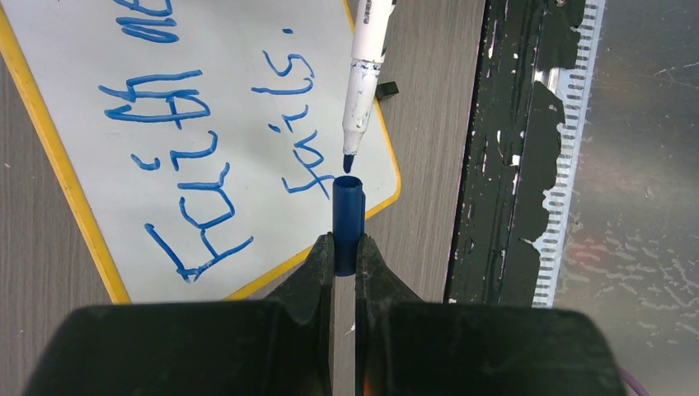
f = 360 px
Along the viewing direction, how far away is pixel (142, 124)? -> 185 mm from the camera.
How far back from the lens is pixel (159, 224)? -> Roughly 183 mm from the viewpoint.
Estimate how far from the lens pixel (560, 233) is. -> Depth: 413 mm.
